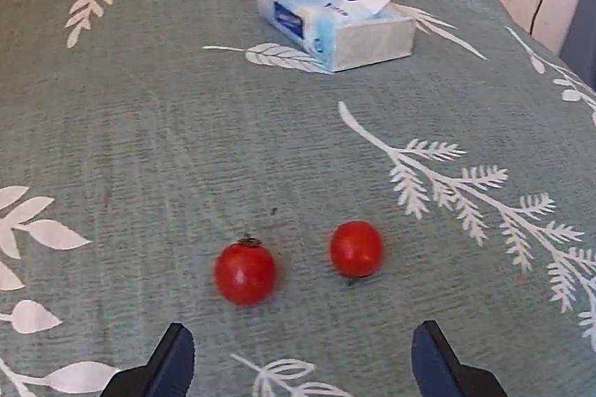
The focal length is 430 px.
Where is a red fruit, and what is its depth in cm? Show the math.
Pixel: (355, 245)
Edge pixels: (356, 220), (356, 277)
Apparent size = 277 - 220 = 57 px
Actual size: about 2.7 cm
Distance = focal length * actual size / apparent size = 430 * 2.7 / 57 = 20.4 cm
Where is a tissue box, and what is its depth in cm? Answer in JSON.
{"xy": [308, 8], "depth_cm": 31.4}
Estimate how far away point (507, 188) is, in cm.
26.9
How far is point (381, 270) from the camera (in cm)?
21.7
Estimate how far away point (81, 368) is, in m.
0.166
